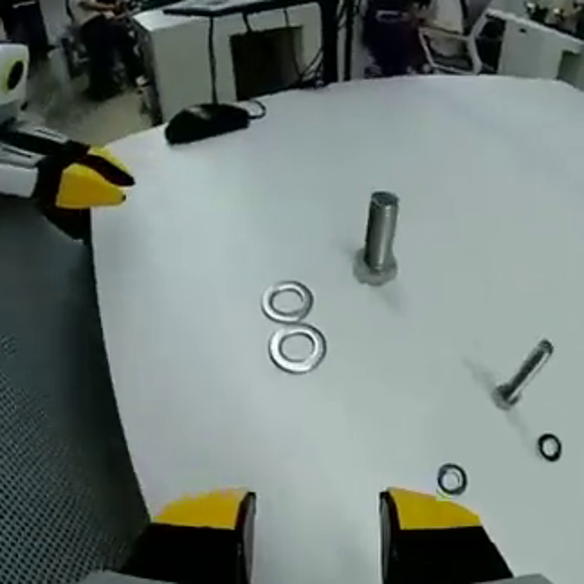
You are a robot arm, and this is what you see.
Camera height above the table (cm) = 20.2
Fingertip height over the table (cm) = 6.6
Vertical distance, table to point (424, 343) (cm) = 0.0
